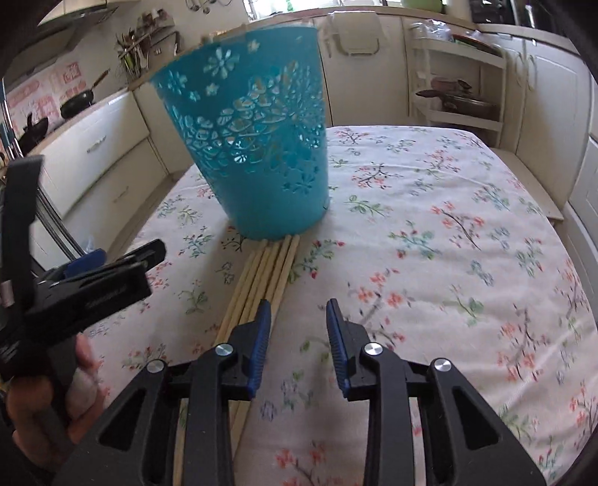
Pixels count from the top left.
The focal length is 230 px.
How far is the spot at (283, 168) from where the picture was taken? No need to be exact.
15 centimetres
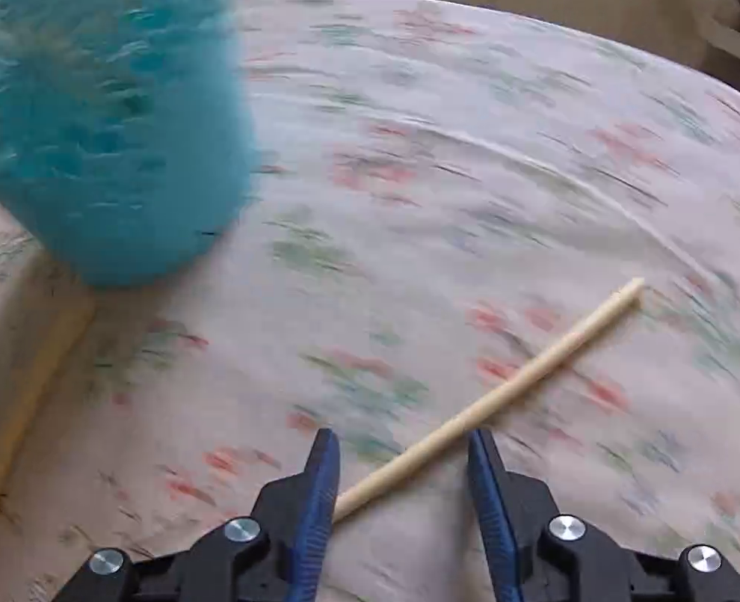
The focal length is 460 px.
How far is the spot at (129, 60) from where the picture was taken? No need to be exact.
10 centimetres
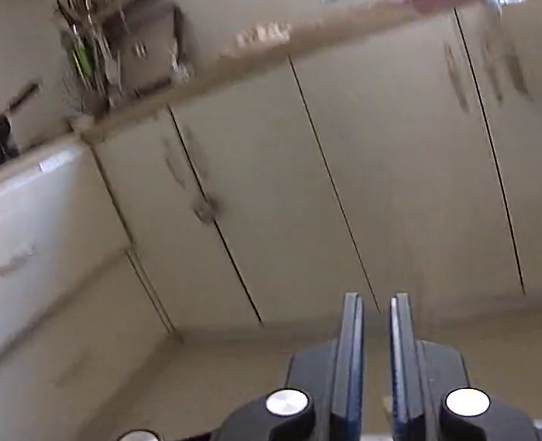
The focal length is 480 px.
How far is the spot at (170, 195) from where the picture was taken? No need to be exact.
135 centimetres
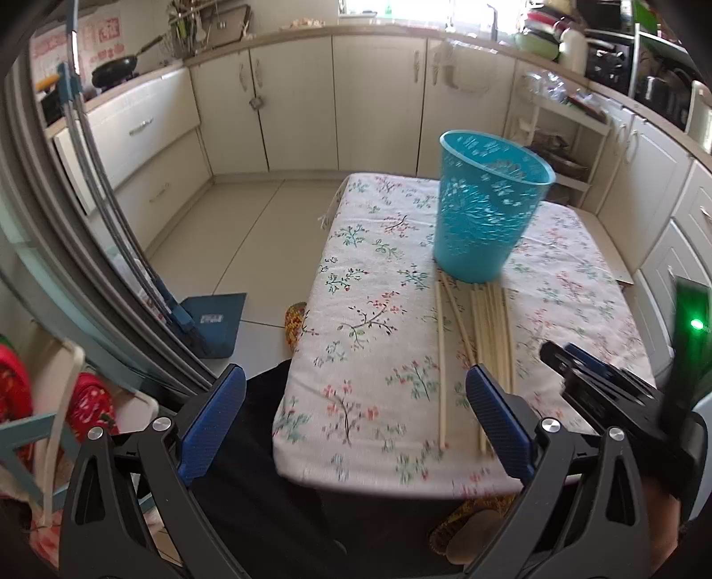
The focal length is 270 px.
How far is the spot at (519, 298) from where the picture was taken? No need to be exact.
32 centimetres
